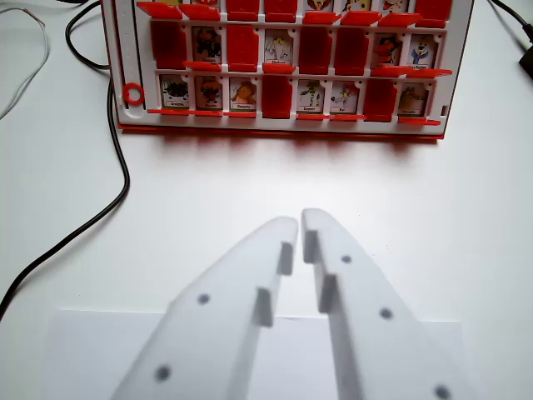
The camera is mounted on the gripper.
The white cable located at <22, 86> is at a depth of 30.2 cm.
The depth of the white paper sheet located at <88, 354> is 19.6 cm.
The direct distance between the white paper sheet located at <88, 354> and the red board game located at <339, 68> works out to 29.2 cm.
